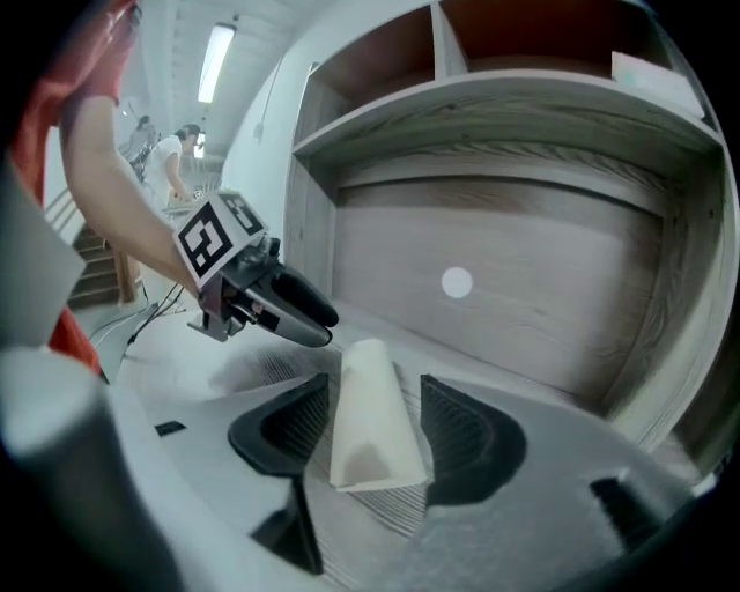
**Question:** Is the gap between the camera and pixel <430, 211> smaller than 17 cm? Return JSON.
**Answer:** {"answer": false}

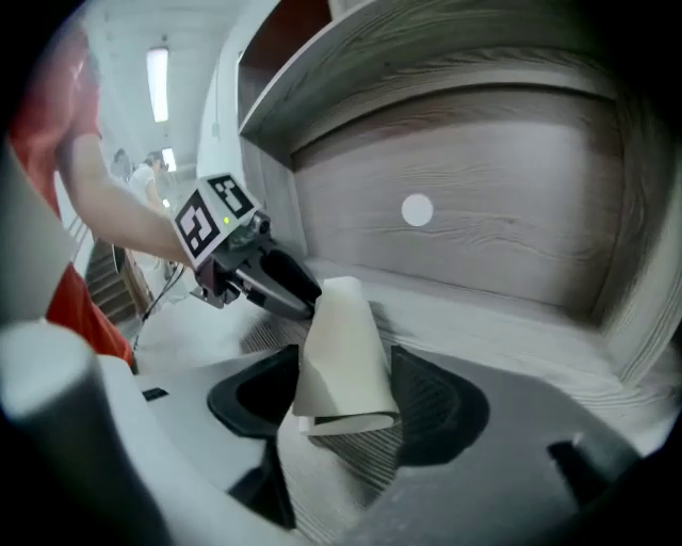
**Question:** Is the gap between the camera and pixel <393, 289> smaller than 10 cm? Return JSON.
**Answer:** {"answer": false}

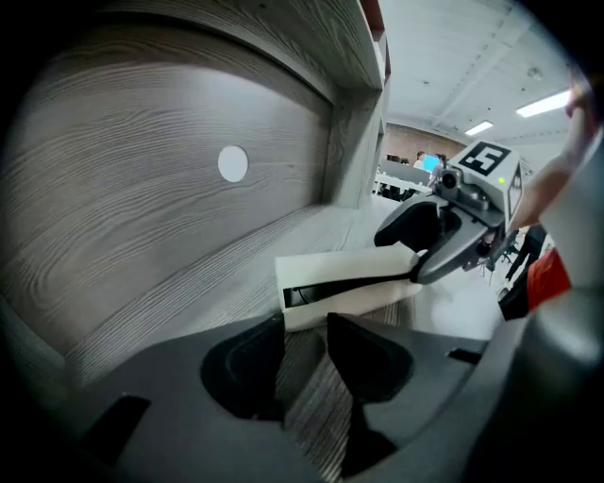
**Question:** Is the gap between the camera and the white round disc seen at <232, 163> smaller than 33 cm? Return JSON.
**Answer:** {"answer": true}

